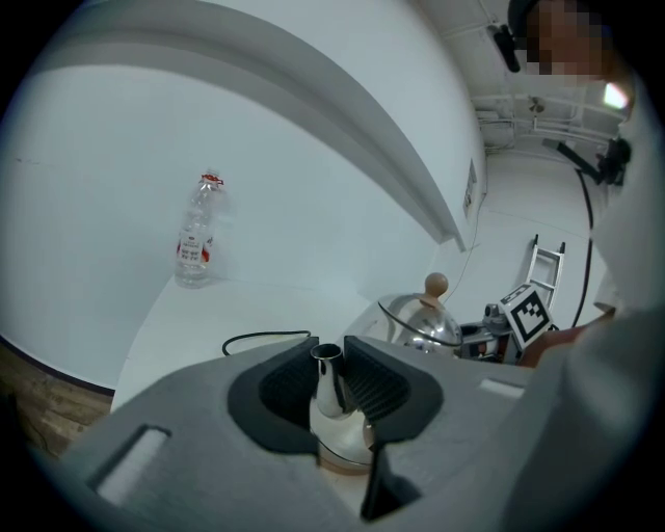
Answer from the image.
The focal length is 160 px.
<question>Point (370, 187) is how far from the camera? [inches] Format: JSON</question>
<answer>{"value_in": 25.8}</answer>
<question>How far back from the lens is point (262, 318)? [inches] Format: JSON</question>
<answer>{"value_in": 15.0}</answer>
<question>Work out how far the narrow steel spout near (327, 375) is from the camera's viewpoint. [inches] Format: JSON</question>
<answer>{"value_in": 3.7}</answer>
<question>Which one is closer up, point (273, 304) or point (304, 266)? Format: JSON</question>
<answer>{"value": "point (273, 304)"}</answer>
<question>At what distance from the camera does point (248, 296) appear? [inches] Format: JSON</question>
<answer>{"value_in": 17.0}</answer>
